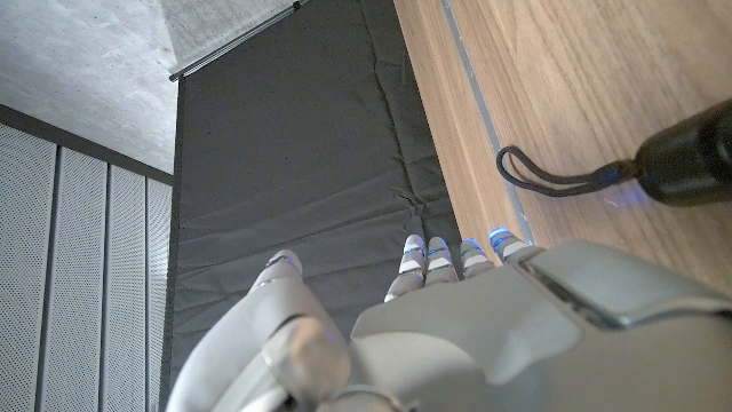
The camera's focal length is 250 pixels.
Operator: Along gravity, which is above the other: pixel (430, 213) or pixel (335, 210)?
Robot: pixel (335, 210)
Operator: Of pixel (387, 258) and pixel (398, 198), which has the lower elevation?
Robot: pixel (398, 198)
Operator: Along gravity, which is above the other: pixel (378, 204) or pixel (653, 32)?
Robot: pixel (378, 204)
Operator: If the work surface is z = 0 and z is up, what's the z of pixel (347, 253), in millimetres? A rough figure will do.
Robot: approx. 256 millimeters
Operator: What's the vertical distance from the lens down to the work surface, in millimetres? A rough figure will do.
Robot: approx. 112 millimeters
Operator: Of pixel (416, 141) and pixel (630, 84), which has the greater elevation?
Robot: pixel (416, 141)
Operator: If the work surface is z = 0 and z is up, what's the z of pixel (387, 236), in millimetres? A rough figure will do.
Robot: approx. 145 millimeters
